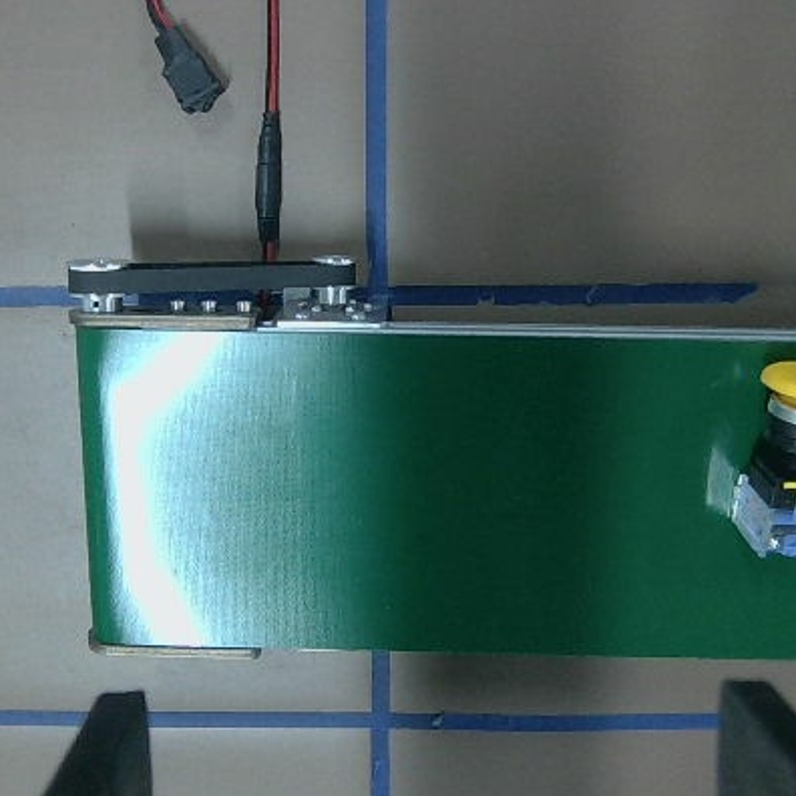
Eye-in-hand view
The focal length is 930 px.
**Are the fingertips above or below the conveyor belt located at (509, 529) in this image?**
below

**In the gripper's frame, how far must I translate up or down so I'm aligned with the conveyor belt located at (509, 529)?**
1.6 in down

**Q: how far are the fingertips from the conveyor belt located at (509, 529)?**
about 10.2 in

